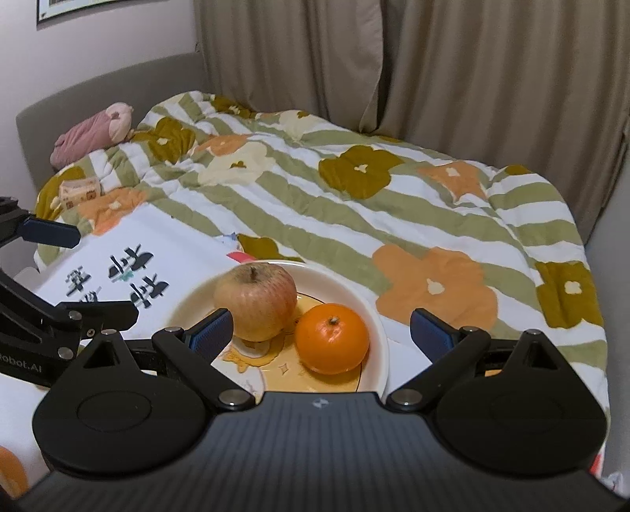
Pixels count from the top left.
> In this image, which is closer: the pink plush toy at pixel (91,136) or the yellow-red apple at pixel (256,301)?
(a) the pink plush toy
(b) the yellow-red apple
b
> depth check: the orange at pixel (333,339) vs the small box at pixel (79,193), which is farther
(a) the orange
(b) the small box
b
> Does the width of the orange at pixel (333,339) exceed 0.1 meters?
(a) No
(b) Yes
a
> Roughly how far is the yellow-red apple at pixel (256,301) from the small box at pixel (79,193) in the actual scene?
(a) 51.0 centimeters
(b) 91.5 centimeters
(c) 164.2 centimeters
b
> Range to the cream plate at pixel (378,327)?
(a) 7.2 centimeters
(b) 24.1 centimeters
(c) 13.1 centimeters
b
